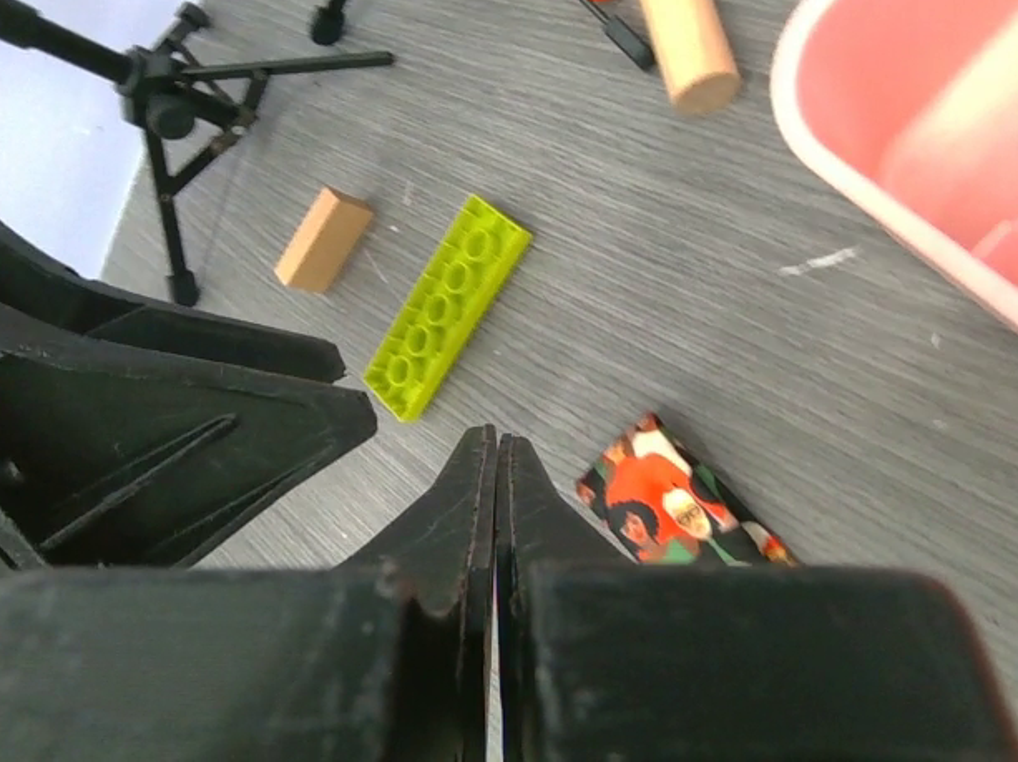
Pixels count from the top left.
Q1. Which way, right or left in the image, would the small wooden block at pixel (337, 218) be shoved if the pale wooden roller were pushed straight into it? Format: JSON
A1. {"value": "left"}

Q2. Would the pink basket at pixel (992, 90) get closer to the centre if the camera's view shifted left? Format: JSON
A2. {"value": "no"}

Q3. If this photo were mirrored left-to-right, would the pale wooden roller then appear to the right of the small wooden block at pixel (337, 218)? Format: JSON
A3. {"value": "no"}

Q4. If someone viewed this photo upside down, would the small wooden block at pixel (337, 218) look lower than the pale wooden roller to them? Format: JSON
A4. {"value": "no"}

